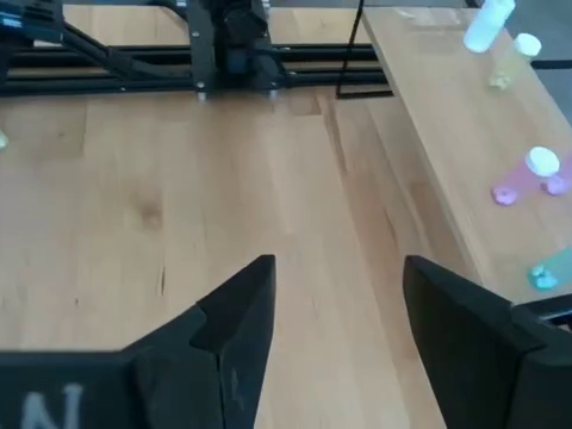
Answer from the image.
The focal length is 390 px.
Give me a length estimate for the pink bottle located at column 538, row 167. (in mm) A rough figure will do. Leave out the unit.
66
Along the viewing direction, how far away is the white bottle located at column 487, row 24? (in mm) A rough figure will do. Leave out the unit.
450
